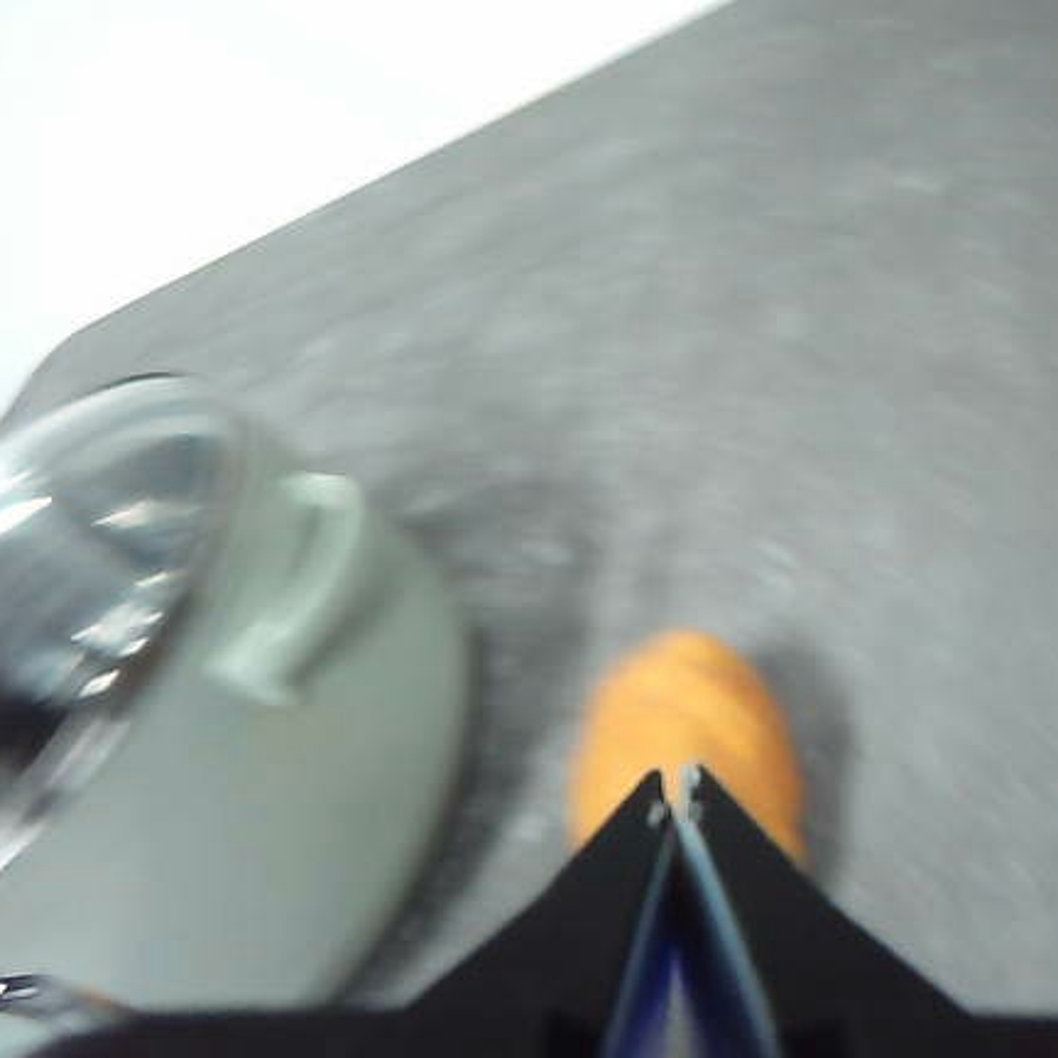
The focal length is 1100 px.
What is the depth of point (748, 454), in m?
0.437
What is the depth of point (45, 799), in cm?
28.4
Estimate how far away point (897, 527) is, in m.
0.375
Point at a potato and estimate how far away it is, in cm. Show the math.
Position in the image: (684, 728)
Opposite edges: (582, 734), (797, 754)
Apparent size = √((797 - 582)² + (754 - 734)²) = 216 px
Real size ≈ 6.2 cm
Depth = focal length · real size / apparent size = 1100 · 6.2 / 216 = 31.6 cm
